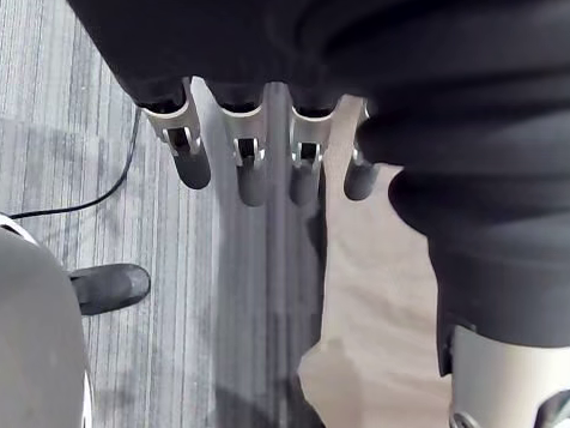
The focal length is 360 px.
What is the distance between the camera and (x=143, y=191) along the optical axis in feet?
1.992

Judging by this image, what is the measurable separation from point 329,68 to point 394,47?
15 millimetres

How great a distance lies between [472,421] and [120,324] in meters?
0.568

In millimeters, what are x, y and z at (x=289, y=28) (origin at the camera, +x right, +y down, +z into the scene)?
(1, -31, 65)

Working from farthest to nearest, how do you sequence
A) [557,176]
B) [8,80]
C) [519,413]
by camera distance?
[8,80] → [519,413] → [557,176]

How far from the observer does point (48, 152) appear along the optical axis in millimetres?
580

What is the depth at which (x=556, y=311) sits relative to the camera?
0.191 feet

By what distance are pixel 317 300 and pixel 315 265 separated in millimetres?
64

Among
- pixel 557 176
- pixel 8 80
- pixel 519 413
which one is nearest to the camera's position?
pixel 557 176

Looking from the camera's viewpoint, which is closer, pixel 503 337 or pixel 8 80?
pixel 503 337

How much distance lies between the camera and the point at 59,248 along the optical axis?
0.553 metres

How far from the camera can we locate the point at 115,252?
575 mm

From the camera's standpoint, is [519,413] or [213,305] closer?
[519,413]

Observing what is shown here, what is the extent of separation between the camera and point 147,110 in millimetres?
132

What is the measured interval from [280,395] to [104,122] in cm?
52.3

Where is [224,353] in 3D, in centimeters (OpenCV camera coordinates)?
(-9.9, 22.8, 58.7)

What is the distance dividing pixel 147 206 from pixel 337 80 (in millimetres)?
582

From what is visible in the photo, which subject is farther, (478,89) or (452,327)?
(452,327)

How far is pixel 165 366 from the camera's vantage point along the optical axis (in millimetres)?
559

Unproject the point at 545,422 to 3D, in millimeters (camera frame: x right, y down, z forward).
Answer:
(56, 45, 69)

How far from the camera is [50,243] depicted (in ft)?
1.807

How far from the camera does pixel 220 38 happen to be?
76 mm

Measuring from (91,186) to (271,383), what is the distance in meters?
0.420
